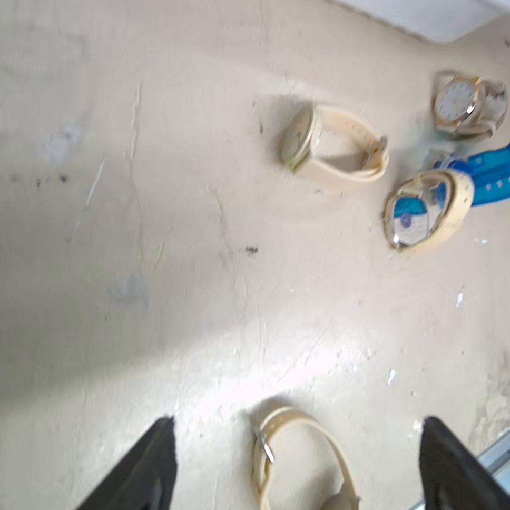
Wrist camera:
(1) How far apart are the jaw tips and the beige watch @ (318, 117)?
(a) 5.4 in
(b) 2.6 in
Solution: a
